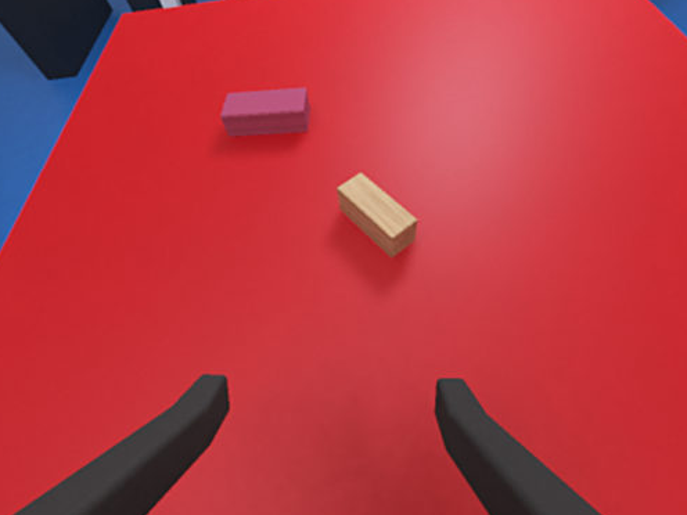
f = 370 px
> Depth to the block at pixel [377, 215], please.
roughly 9.9 inches
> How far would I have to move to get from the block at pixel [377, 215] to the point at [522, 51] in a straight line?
roughly 10.7 inches
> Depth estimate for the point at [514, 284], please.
roughly 9.6 inches
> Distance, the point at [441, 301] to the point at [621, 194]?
roughly 6.4 inches
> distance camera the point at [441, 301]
roughly 9.5 inches
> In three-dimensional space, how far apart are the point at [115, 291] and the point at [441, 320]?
roughly 9.1 inches
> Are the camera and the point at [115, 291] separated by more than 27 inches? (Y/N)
N
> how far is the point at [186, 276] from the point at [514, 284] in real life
roughly 9.1 inches
